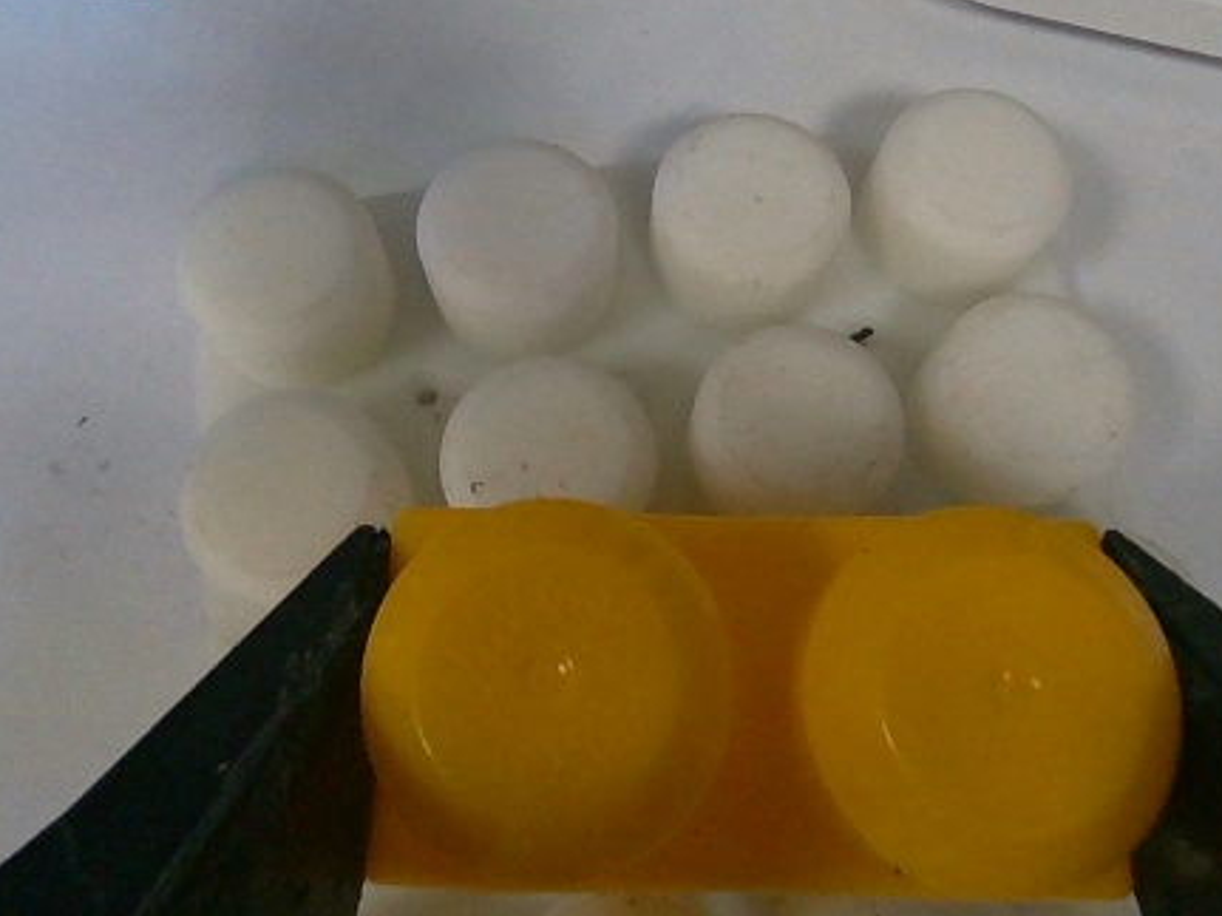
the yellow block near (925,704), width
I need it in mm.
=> Looks like 28 mm.
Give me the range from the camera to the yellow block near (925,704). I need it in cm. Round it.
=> Around 8 cm.
